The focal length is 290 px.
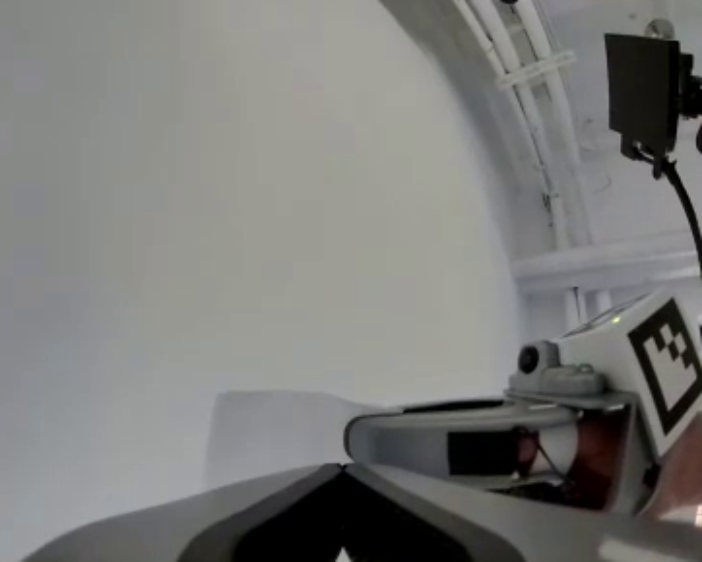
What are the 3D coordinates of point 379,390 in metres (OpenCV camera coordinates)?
(0.071, 0.265, 0.677)

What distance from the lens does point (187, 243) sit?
0.399 m

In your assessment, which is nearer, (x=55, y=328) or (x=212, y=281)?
(x=55, y=328)

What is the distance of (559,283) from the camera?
1.853m

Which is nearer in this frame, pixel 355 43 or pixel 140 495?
pixel 140 495

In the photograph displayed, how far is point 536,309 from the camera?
6.503 ft

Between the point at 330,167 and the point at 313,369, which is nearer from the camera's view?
the point at 313,369

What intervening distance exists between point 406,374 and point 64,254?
0.774 meters

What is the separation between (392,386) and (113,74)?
34.02 inches

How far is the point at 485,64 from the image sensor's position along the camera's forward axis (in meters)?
1.402

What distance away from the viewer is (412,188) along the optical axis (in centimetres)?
98.2

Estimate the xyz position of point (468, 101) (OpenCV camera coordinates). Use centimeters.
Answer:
(86.4, -132.1, 193.9)

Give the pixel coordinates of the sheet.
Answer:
(266, 429)

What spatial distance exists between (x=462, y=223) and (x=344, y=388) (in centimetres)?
101.3

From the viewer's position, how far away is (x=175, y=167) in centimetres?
40.0

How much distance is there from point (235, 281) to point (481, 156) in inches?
77.45

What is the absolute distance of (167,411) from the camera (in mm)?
332

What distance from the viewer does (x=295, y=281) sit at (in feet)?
1.781
